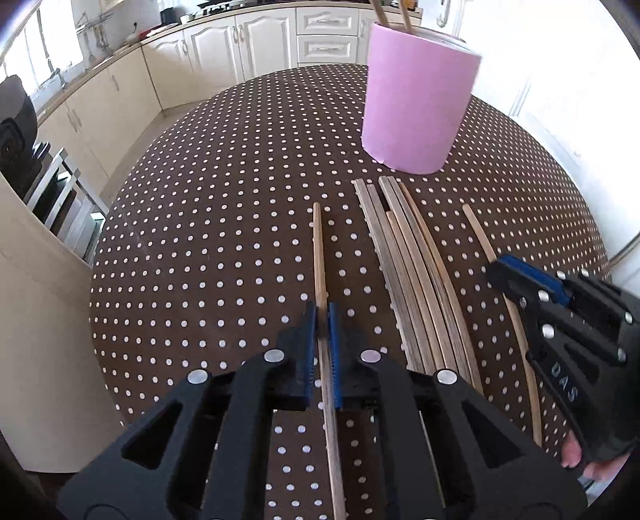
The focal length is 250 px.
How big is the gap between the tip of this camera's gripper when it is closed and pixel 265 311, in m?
0.032

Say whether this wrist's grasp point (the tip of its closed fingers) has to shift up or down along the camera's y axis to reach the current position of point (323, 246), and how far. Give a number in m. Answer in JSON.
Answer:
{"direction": "up", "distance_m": 0.036}

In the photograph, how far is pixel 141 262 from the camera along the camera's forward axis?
0.478ft

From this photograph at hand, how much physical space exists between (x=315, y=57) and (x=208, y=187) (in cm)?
166.1

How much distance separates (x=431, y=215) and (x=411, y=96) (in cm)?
8.3

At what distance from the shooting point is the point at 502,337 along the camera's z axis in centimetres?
11.8

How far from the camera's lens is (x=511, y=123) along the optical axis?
0.264 m

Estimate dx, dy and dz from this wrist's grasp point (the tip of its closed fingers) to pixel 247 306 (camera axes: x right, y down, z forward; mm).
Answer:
(-43, -2, 3)

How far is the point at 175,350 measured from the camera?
0.117 meters

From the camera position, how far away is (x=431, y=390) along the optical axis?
0.063 m

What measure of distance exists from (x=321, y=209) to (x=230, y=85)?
1.850 meters

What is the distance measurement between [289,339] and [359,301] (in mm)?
59

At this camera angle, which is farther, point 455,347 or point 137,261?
point 137,261

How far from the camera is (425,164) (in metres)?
0.175

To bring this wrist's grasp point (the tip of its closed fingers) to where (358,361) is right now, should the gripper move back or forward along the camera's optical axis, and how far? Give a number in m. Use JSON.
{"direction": "back", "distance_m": 0.057}

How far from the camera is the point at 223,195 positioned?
0.578 ft

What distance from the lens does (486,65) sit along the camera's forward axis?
0.380 m

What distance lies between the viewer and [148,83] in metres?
1.215

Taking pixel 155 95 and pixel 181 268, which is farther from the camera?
pixel 155 95

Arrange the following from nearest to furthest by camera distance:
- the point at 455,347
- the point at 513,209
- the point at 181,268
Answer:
1. the point at 455,347
2. the point at 181,268
3. the point at 513,209

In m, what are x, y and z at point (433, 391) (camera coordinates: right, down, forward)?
(0.033, 0.044, 0.061)

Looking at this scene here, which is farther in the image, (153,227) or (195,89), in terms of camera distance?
(195,89)

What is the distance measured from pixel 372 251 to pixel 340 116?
156 millimetres

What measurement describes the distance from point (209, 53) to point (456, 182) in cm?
186.1

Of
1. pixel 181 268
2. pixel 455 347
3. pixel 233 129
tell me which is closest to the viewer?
pixel 455 347

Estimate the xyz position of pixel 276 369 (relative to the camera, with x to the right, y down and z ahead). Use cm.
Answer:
(-1.5, 3.9, 7.1)

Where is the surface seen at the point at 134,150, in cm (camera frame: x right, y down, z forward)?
(-134.8, -69.7, 128.8)
